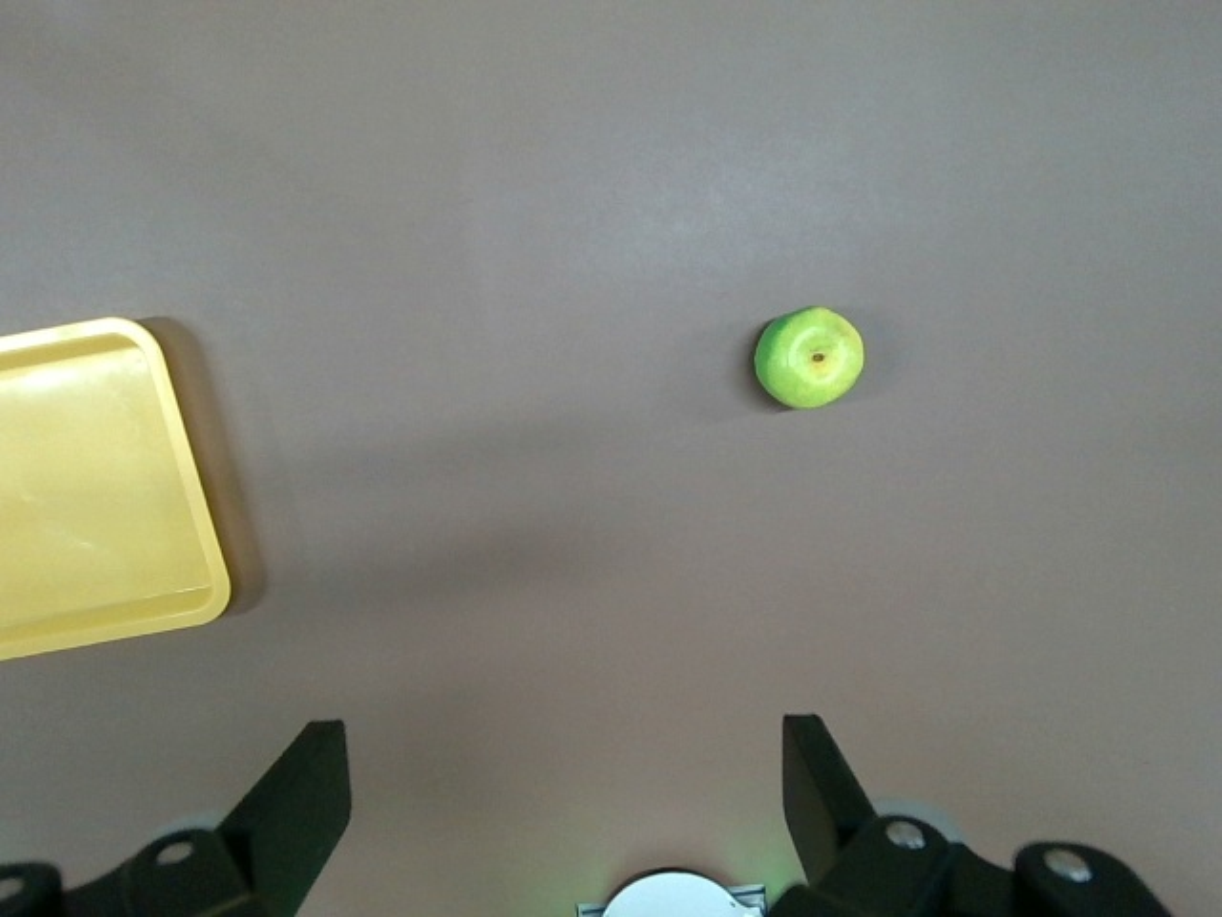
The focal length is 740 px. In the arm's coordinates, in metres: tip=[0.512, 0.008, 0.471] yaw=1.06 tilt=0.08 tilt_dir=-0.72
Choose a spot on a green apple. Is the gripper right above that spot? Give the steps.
Green apple: at (808, 352)
Spot straight below the gripper: (605, 426)
Gap right in the picture ≈ 0.155 m
Gap up in the picture ≈ 0.064 m
Picture right, in the arm's axes = (cos(yaw), sin(yaw)) = (cos(1.06), sin(1.06)) = (0.489, 0.872)
Picture up, in the arm's axes = (-sin(yaw), cos(yaw)) = (-0.872, 0.489)
Move = gap right × picture right + gap up × picture up = 0.155 × (0.489, 0.872) + 0.064 × (-0.872, 0.489) = (0.020, 0.166) m
New position = tip + move = (0.512, 0.008) + (0.020, 0.166) = (0.532, 0.174) m
Length of the move = √(0.020² + 0.166²) = 0.167 m
Lined up (within 0.02 m)? 0.167 ≥ 0.02, so no
